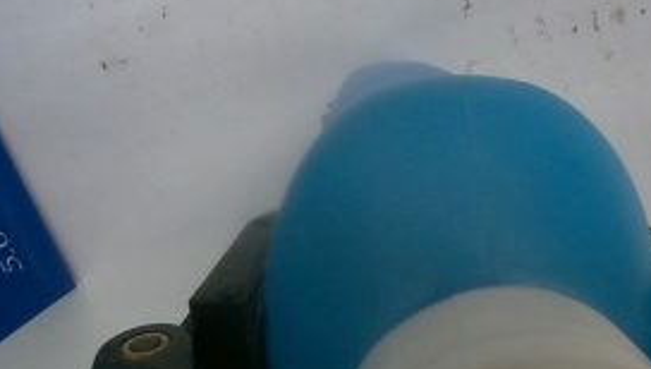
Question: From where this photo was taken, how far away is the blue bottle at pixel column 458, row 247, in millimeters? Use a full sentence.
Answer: The blue bottle at pixel column 458, row 247 is at a depth of 68 mm.

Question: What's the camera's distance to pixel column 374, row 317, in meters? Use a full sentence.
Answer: The distance from the camera to pixel column 374, row 317 is 0.069 m.

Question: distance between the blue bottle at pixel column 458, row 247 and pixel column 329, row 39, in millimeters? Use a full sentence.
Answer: The blue bottle at pixel column 458, row 247 and pixel column 329, row 39 sit about 152 mm from each other.

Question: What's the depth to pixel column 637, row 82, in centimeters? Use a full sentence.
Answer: Pixel column 637, row 82 appears at a camera distance of 20.1 cm.

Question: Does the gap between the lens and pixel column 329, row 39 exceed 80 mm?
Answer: yes

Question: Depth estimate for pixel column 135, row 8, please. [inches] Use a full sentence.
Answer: Pixel column 135, row 8 has a depth from the camera of 8.2 in.

